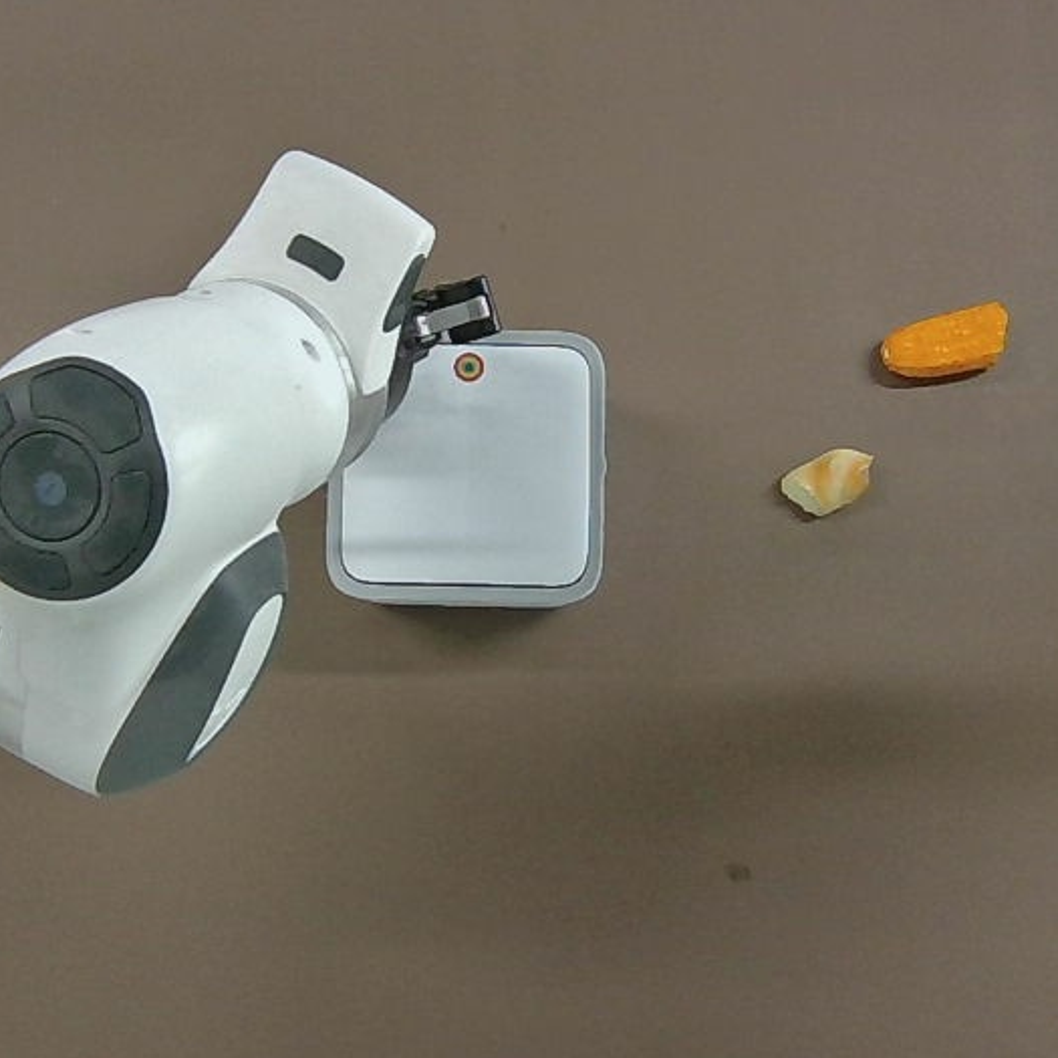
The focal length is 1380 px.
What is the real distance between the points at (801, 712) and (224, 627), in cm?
49.7
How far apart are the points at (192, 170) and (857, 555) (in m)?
0.50
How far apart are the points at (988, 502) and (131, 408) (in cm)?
64.1
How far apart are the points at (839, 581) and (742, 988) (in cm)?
25.8
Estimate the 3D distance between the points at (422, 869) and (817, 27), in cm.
60.9
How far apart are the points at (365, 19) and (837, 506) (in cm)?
44.9
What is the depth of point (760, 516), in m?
0.88
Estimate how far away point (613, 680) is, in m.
0.86
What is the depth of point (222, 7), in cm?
92.5
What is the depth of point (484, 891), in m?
0.85
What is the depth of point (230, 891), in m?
0.85
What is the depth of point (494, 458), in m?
0.76
